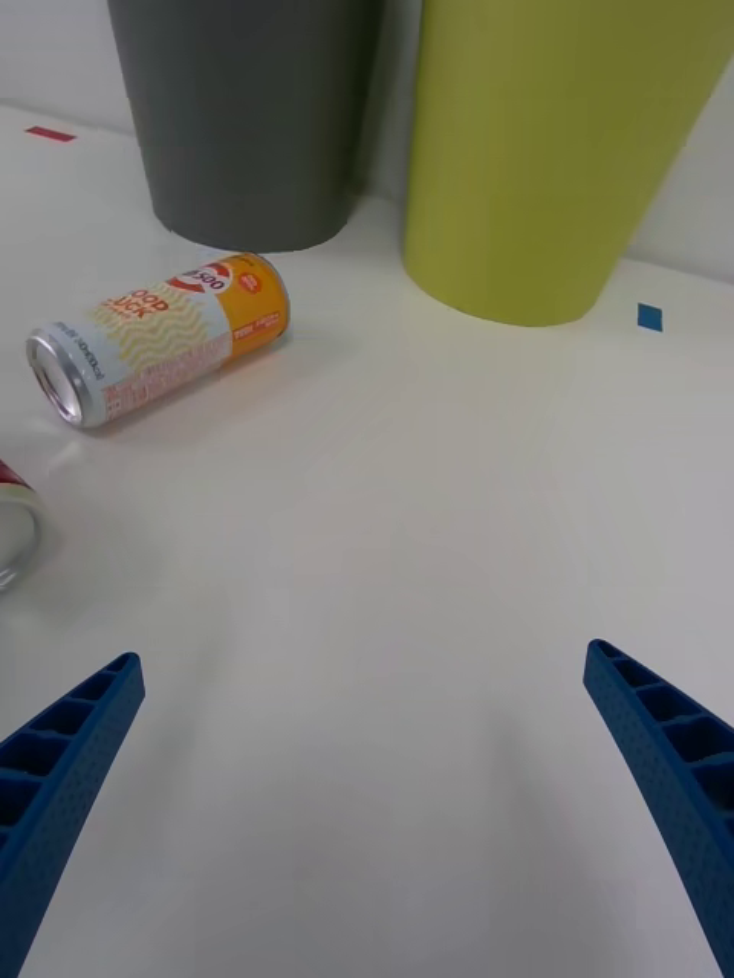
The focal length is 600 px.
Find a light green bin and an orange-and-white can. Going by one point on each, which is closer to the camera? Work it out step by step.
Light green bin: pixel (558, 144), depth: about 33.7 cm
Orange-and-white can: pixel (161, 333), depth: about 29.6 cm
Compare the depths: 29.6 < 33.7
Closer: orange-and-white can
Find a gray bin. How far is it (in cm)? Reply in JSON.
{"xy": [253, 115], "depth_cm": 38.5}
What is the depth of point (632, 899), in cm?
19.4
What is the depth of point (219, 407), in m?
0.332
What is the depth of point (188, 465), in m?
0.300
